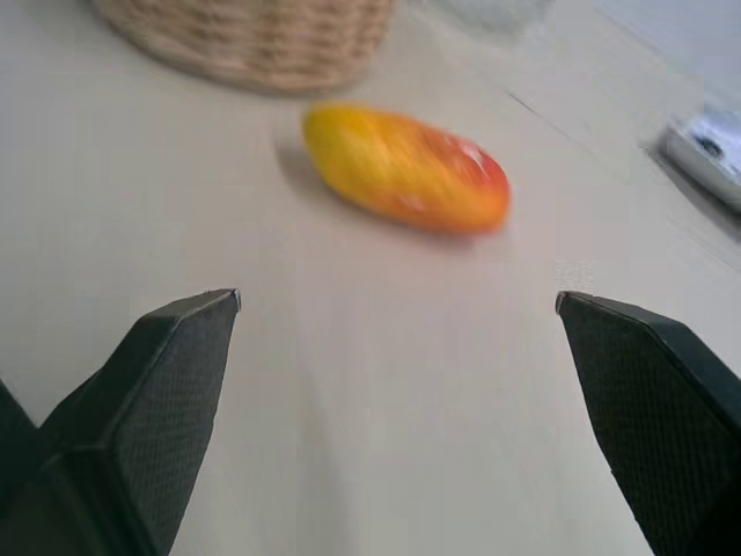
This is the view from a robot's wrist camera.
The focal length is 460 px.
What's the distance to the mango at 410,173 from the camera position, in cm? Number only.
21.9
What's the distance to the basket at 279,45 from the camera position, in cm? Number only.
24.8
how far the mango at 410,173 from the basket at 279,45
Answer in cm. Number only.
10.7
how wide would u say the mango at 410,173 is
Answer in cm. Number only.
5.3
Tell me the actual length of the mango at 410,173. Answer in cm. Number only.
11.3
